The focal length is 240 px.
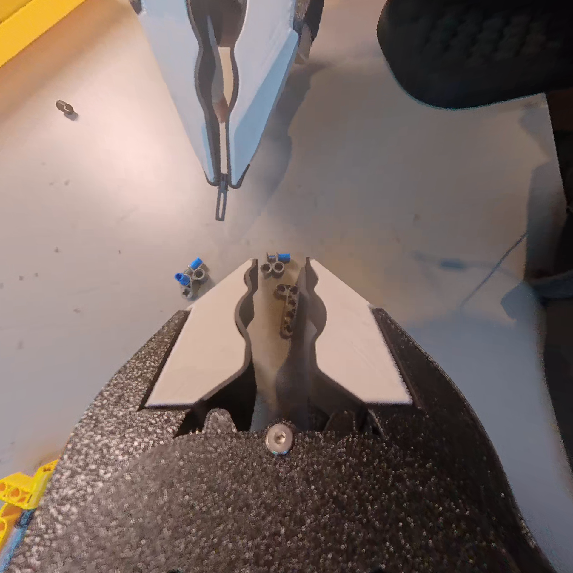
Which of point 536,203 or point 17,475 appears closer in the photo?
point 17,475

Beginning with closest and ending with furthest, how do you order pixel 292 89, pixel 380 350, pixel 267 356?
pixel 380 350
pixel 267 356
pixel 292 89

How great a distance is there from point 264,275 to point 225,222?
0.048 m

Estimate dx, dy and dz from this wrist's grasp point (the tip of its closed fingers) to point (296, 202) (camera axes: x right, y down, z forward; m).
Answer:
(0.007, -0.046, 0.021)

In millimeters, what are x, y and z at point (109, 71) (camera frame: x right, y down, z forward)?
(-150, -183, 204)

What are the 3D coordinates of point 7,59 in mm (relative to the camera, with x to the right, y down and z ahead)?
(-236, -192, 203)

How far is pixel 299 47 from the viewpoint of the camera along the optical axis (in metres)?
0.111

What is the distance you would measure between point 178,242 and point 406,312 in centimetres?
16.0

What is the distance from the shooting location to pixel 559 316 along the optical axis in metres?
0.141

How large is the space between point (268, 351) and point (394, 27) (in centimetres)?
26.9

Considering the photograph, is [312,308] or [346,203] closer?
[312,308]

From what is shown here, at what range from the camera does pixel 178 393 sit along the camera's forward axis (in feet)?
0.213

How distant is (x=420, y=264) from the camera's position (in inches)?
6.35

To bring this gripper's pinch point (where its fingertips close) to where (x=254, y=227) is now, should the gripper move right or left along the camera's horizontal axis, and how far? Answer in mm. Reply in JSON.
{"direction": "left", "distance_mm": 22}

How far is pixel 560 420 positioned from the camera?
134 mm

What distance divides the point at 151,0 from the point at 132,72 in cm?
15.5

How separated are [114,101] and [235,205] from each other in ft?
0.464

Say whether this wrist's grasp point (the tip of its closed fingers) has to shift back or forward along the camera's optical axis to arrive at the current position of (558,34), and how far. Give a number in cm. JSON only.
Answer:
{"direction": "forward", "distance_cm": 2.7}

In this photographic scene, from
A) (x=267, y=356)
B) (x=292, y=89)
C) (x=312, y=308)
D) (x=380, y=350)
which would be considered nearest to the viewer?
(x=380, y=350)

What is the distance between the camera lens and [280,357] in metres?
0.148

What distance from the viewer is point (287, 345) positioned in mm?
150

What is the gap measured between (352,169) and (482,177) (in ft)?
0.310

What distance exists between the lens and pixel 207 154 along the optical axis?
0.112 m

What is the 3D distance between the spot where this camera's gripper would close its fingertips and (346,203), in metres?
0.065

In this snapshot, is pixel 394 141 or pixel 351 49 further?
pixel 351 49

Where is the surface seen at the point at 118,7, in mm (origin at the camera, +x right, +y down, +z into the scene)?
(-155, -258, 222)

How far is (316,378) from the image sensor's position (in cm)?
7.2
